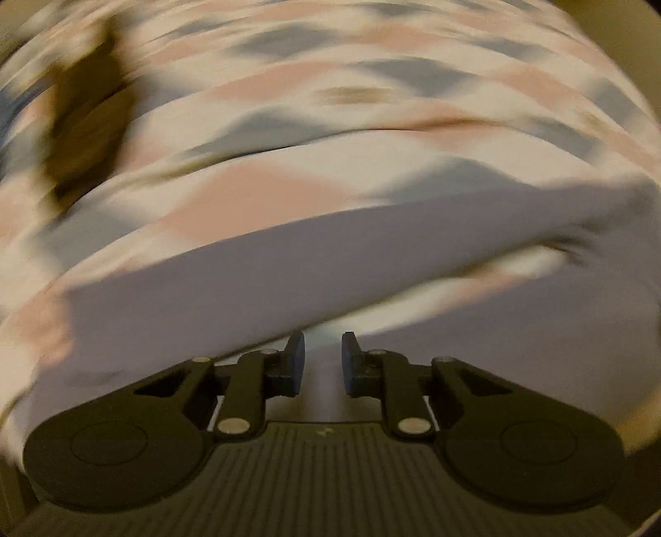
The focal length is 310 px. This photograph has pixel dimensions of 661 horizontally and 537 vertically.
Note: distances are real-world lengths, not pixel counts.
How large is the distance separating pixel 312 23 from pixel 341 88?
0.775ft

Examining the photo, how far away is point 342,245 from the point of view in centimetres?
26.3

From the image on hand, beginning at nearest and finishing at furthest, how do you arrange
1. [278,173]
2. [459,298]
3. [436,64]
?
[459,298]
[278,173]
[436,64]

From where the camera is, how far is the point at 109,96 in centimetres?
38.3

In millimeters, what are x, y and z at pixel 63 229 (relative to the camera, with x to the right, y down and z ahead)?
(-336, -46, 286)

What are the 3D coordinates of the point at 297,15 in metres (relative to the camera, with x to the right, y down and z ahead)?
(-0.056, -0.489, 0.458)

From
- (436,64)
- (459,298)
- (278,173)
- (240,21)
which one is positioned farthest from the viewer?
(240,21)

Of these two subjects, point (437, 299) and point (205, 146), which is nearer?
point (437, 299)

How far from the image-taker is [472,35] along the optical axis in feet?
1.463

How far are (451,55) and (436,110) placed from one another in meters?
0.182

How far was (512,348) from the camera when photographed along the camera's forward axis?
21.3 centimetres

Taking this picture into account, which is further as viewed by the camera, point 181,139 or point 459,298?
point 181,139

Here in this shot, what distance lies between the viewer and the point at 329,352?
222 mm

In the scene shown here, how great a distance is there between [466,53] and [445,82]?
131mm

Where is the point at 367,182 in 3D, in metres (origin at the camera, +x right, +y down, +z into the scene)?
(0.042, -0.082, 0.296)

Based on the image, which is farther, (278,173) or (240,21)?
(240,21)

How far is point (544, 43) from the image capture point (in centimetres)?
41.2

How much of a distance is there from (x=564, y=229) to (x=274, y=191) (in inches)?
12.19

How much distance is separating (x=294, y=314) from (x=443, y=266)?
134 millimetres

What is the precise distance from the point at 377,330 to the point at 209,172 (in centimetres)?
24.5

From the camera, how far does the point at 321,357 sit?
0.721ft

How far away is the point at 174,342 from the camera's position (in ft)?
0.788

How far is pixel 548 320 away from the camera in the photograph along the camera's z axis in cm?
21.7
